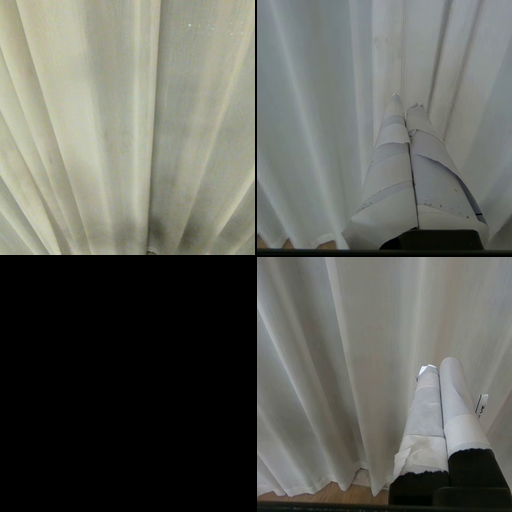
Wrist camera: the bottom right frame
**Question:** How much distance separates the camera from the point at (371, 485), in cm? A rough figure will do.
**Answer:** 94 cm

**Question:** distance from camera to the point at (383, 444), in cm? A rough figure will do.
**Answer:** 72 cm

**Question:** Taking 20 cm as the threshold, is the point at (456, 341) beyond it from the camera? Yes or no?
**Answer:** Yes

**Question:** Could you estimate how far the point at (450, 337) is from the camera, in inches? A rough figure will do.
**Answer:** 16 in

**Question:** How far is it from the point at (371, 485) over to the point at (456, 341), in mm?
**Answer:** 745 mm

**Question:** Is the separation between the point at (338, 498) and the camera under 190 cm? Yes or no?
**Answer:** Yes

